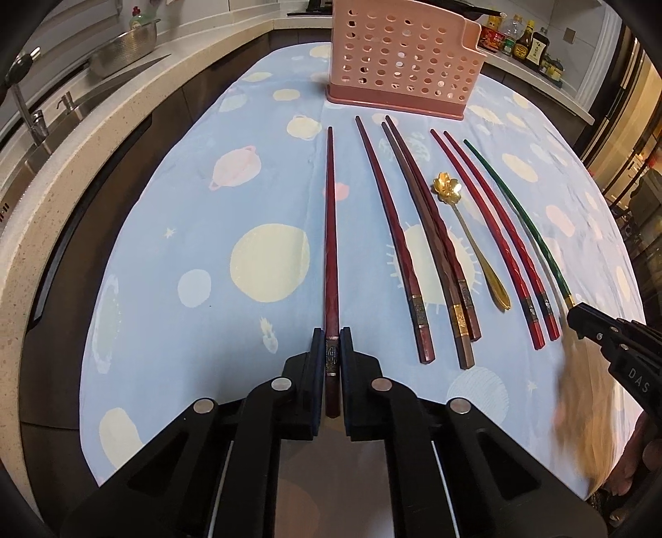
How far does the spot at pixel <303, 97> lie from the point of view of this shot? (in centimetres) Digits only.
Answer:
25.6
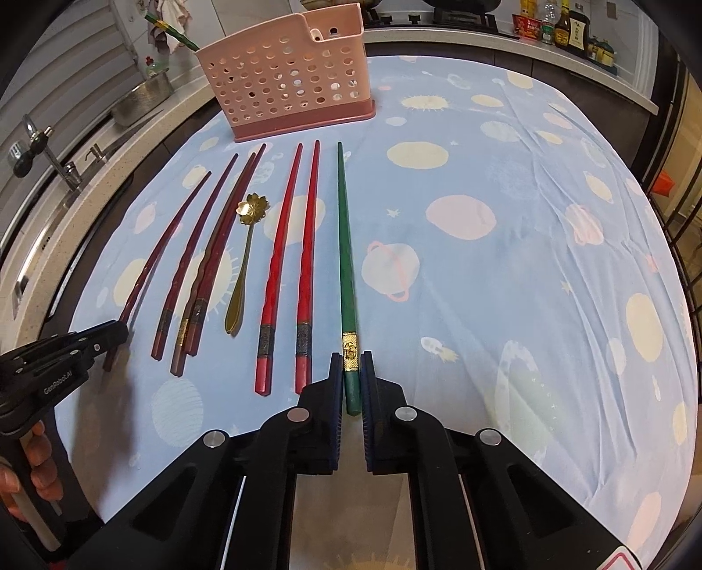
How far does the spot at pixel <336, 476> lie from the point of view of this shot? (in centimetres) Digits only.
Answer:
10.9
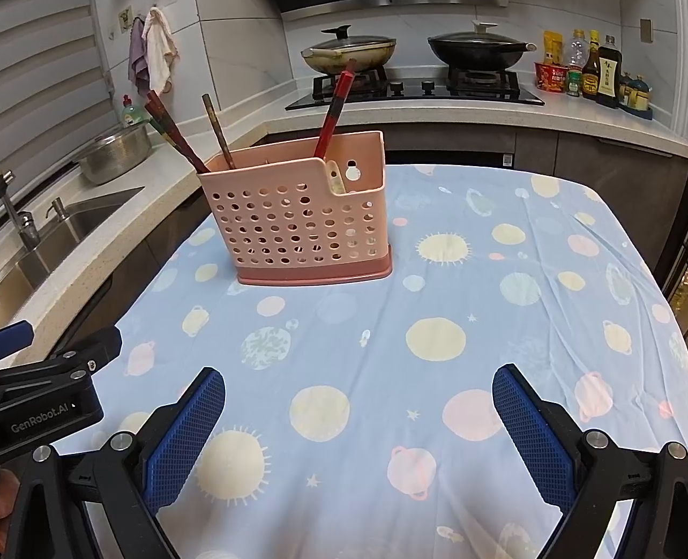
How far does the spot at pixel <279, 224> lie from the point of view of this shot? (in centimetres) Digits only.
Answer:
32.3
